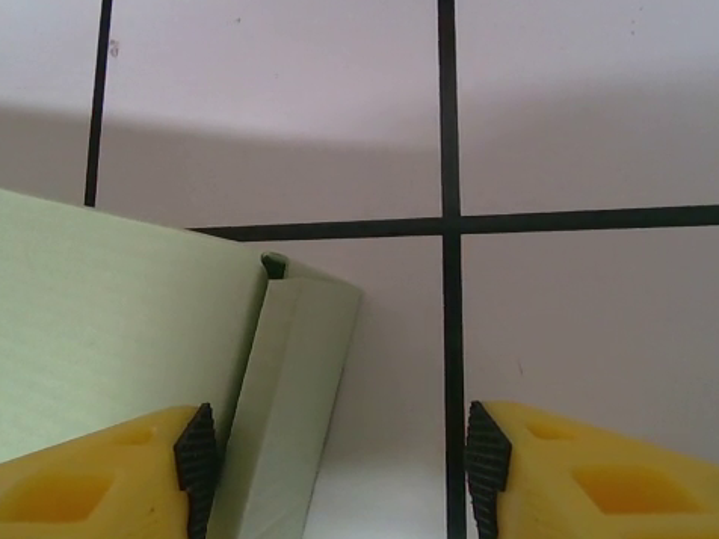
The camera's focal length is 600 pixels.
- Find: distance between gripper tips and the box located at column 26, row 301. Use inches. Roughly is fine.
= 3
